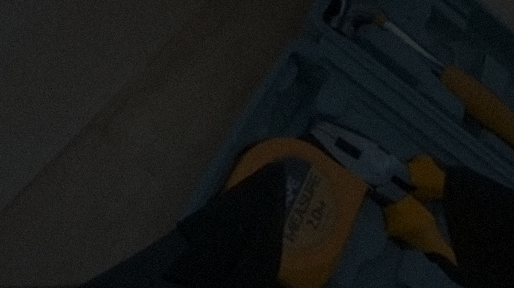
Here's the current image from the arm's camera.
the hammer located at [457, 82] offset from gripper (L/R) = right 6.9 cm
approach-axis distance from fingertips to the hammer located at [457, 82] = 19.8 cm
